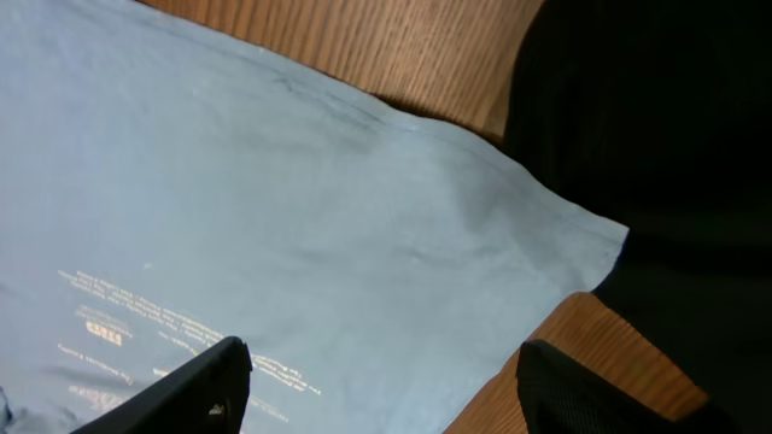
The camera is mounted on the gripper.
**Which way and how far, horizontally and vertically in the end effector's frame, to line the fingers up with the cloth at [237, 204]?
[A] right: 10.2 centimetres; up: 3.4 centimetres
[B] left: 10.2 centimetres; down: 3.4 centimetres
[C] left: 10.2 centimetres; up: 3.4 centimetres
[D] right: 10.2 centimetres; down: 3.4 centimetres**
B

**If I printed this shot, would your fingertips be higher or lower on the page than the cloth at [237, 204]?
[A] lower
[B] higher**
A

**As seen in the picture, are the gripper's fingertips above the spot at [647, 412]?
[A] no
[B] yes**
B

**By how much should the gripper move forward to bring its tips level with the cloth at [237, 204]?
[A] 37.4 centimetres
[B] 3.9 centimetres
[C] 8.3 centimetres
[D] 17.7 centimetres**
D

